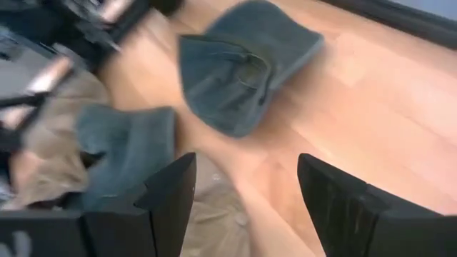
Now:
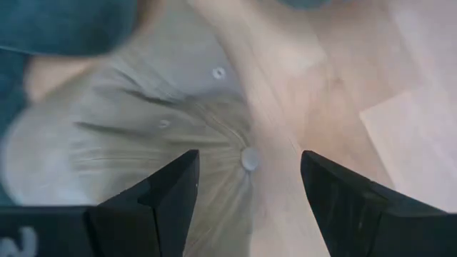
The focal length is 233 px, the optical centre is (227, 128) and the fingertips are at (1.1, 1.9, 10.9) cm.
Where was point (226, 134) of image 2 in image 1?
[228, 209]
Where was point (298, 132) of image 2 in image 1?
[267, 198]
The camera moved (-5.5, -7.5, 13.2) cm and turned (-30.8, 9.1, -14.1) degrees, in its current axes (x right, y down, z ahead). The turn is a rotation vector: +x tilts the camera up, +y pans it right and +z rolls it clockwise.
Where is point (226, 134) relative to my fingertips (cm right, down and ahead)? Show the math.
Match in image 1: (228, 209)
Lens distortion: small
Without the rotation = (228, 209) rotated by (30.8, -9.1, 14.1) degrees = (187, 74)
Parallax in y = 74 - 134 = -60 px
Pixels from centre = 74 - 128 = -54 px
Depth = (focal length × move down - pixels from centre × move ahead) / parallax = (233 × (-7.5) - (-54) × 13.2) / (-60) = (-1747.5 - (-712.8)) / (-60) = -1034.7 / (-60) = 17.2 cm
Right of the camera = (x - centre x) × depth / focal length = (226 - 227) × 17.2 / 233 = -0.1 cm
Down from the camera = (y - centre y) × depth / focal length = (134 - 128) × 17.2 / 233 = 0.4 cm
From the fingertips = (right, down, depth) - fingertips = (-0.1, 0.4, 17.2) - (1.1, 1.9, 10.9) = (-1.2, -1.5, 6.3) cm
Is that point where the fingertips would close? no
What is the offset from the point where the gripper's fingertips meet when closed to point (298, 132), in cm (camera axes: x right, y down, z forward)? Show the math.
Match in image 1: (267, 198)
Lens distortion: small
Without the rotation = (267, 198) rotated by (30.8, -9.1, 14.1) degrees = (226, 73)
Parallax in x = 226 - 298 = -72 px
Pixels from centre = 226 - 227 = -1 px
Depth = (focal length × move right - pixels from centre × move ahead) / parallax = (233 × (-5.5) - (-1) × 13.2) / (-72) = (-1281.5 - (-13.2)) / (-72) = -1268.3 / (-72) = 17.6 cm
Right of the camera = (x - centre x) × depth / focal length = (298 - 227) × 17.6 / 233 = 5.4 cm
Down from the camera = (y - centre y) × depth / focal length = (132 - 128) × 17.6 / 233 = 0.3 cm
From the fingertips = (right, down, depth) - fingertips = (5.4, 0.3, 17.6) - (1.1, 1.9, 10.9) = (4.3, -1.6, 6.7) cm
Is that point where the fingertips would close? no
